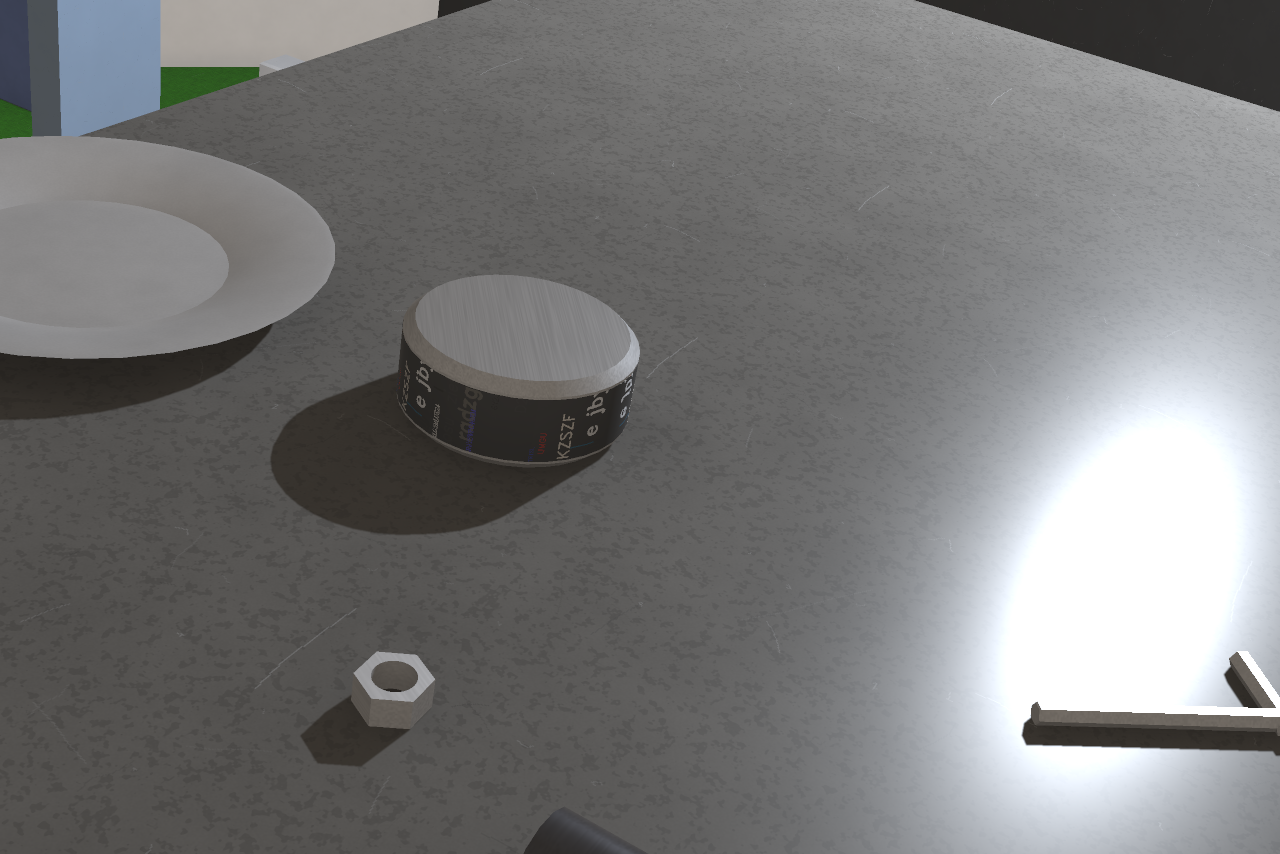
Does the nut at [392, 677] appear deeper in the image than the can at [516, 370]? Write 1 for yes and 0 for no.

0

Does the surface at [533, 445] appear deeper in the image than the surface at [401, 311]? Write 1 for yes and 0 for no.

0

Does the surface at [1003, 744] appear deeper in the image than the surface at [617, 473]? Write 1 for yes and 0 for no.

0

